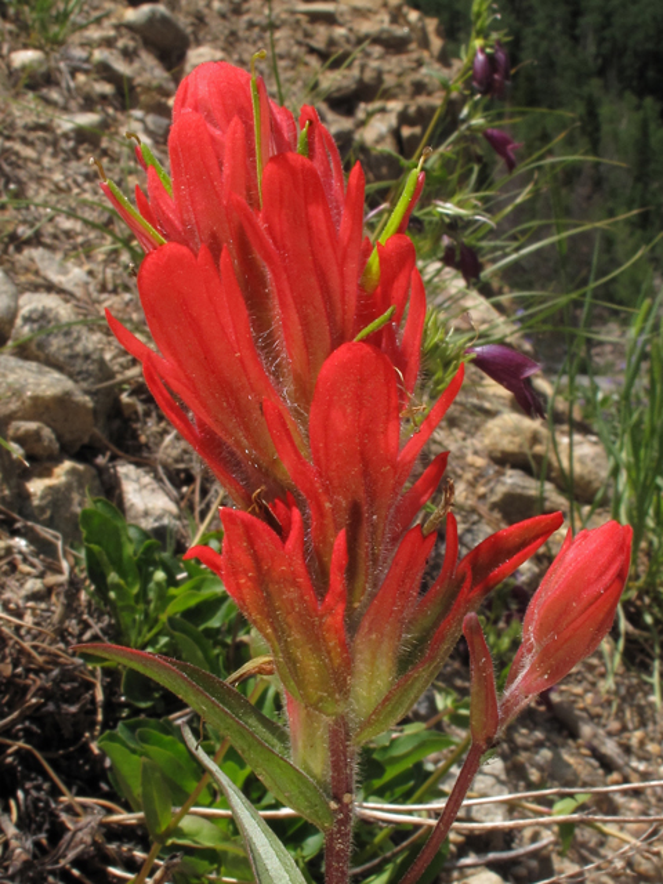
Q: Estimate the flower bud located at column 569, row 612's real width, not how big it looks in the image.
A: Somewhere near 10 mm.
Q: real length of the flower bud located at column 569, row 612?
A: About 28 mm.
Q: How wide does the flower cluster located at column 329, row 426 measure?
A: Around 55 mm across.
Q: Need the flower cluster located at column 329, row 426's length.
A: Somewhere around 83 mm.
